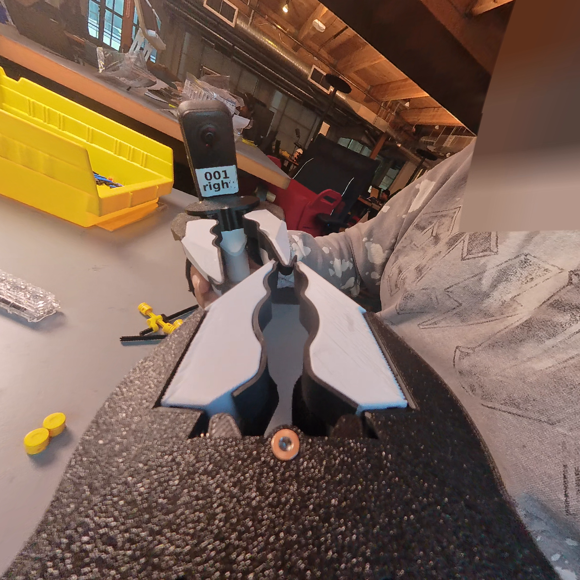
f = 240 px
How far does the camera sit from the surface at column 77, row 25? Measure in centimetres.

296.4 cm

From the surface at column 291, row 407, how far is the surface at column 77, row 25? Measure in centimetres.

502.8 cm

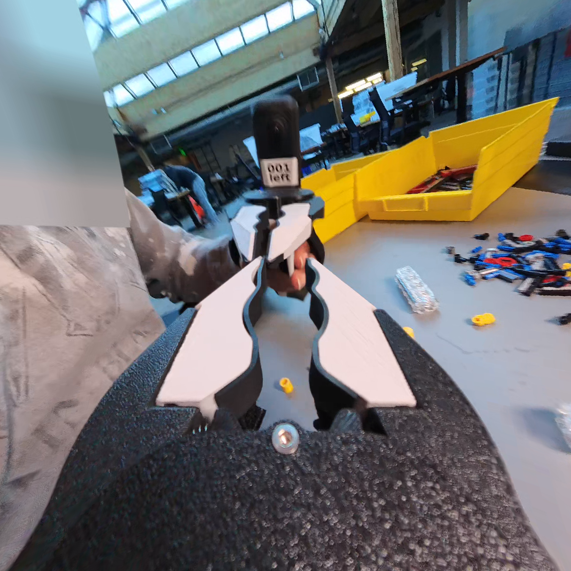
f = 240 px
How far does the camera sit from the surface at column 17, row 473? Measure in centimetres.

15.3 cm

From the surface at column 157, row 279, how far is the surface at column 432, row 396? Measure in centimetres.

41.9 cm

